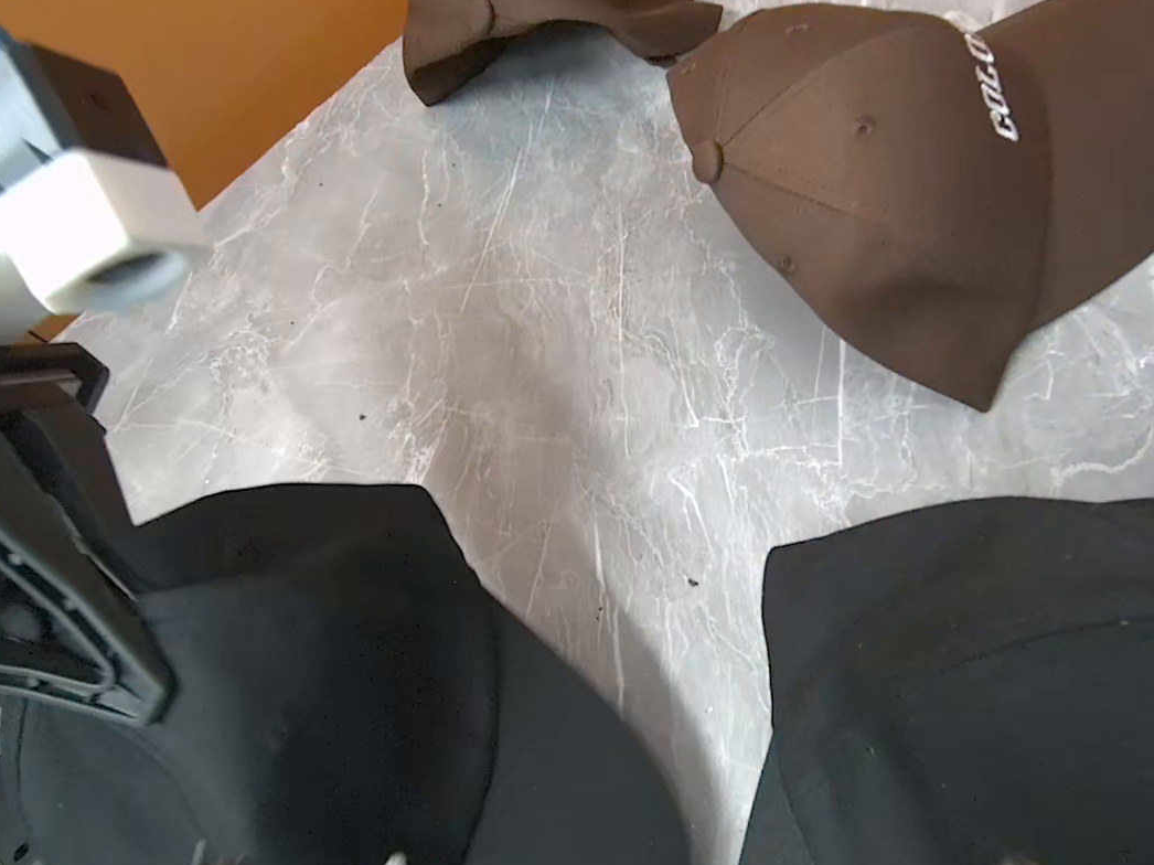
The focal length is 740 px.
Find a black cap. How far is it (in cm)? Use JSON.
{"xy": [381, 751], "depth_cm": 24.8}
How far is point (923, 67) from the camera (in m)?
0.284
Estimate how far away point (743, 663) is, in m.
0.304
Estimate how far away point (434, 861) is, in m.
0.266
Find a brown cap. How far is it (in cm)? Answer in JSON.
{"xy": [954, 177], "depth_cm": 28.4}
